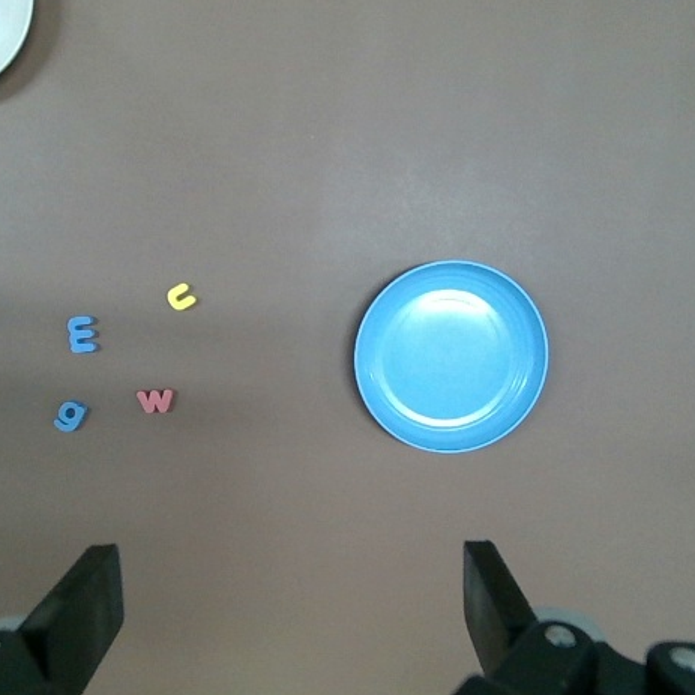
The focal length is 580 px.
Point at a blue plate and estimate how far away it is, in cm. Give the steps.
Pixel: (451, 356)
Edge pixels: (353, 356), (548, 356)
Size in pixels = 548 - 353 = 195 px
Real size ≈ 19.8 cm
Depth = focal length * real size / size in pixels = 580 * 19.8 / 195 = 58.9 cm
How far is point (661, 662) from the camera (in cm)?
9.5
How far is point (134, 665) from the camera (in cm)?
64.4
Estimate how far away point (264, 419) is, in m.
0.612
